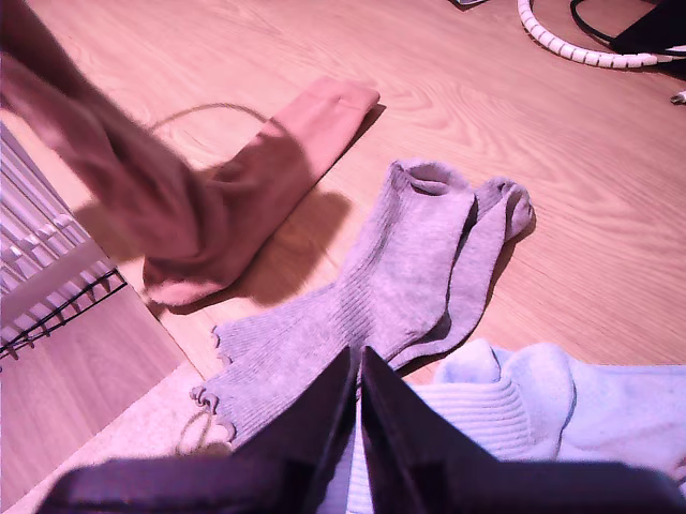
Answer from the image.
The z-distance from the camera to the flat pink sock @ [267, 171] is 40 centimetres.
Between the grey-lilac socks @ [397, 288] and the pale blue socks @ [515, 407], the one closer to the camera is the pale blue socks.
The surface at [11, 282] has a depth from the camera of 115 centimetres.
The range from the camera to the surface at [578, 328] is 30 centimetres.
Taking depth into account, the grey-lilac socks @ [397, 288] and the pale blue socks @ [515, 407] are 11 centimetres apart.
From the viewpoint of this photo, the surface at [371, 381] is 11 centimetres away.
